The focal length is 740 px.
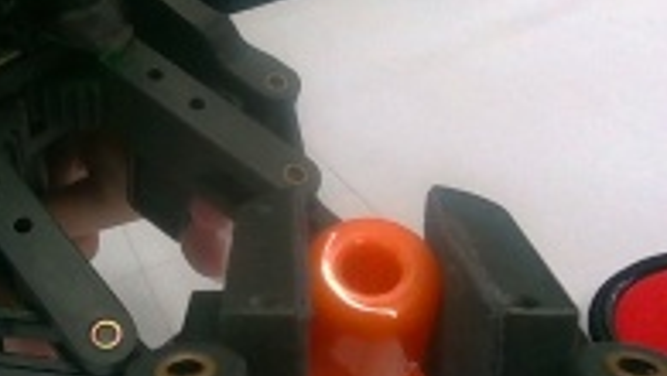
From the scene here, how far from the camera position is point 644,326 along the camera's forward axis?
211 millimetres

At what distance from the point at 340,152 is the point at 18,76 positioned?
8.51 inches

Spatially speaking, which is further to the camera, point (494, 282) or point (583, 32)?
point (583, 32)

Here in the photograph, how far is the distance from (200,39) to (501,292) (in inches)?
3.69

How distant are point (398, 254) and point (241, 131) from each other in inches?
2.11

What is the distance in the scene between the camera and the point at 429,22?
45.0 centimetres

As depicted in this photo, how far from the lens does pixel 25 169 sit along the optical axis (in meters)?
0.145

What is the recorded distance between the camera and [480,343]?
3.13 inches

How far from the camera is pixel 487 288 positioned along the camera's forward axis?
80mm

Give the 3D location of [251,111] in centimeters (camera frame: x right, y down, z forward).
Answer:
(-1.7, -1.5, 15.1)

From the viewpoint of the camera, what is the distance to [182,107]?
5.42 inches

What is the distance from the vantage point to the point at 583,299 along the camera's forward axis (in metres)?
0.240

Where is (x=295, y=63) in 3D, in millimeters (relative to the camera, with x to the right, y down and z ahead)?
(-22, -71, 426)

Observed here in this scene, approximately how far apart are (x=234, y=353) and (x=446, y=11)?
41.5 cm

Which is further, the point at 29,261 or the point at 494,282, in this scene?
the point at 29,261

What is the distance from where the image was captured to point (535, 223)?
0.906ft

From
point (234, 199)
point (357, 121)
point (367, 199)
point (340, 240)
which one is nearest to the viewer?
point (340, 240)

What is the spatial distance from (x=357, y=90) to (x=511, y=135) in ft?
0.295

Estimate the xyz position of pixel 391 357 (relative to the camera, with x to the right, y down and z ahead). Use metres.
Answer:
(0.007, 0.021, 0.094)

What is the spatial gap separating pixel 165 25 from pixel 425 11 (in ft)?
1.094

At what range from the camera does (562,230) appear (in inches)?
10.71

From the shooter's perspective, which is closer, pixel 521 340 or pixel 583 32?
pixel 521 340

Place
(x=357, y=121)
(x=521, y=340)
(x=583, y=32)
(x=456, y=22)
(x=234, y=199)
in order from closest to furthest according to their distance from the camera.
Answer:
(x=521, y=340) → (x=234, y=199) → (x=357, y=121) → (x=583, y=32) → (x=456, y=22)
